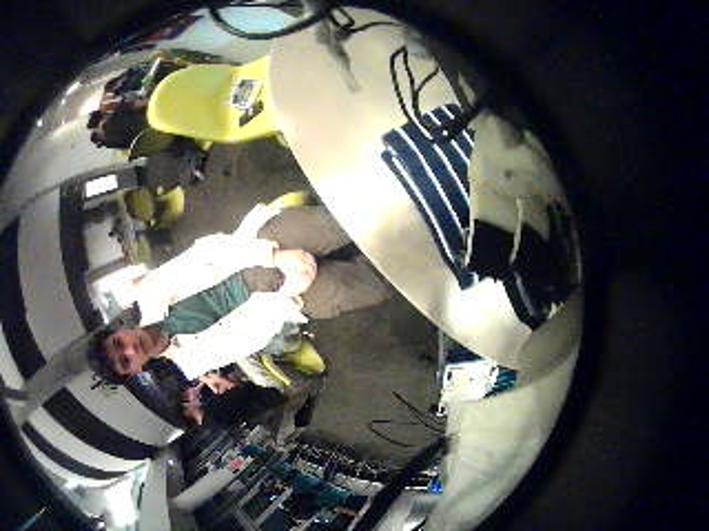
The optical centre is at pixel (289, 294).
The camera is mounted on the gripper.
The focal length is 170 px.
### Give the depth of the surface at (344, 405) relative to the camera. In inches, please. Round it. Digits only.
64

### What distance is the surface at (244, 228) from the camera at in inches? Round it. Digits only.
24

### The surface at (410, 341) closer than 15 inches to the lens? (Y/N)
N

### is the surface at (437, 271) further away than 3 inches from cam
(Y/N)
Y

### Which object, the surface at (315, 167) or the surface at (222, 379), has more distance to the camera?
surface at (222, 379)

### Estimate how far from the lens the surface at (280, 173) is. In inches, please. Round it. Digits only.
40

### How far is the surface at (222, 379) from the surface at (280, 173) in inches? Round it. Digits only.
63

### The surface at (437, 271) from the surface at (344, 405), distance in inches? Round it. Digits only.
79

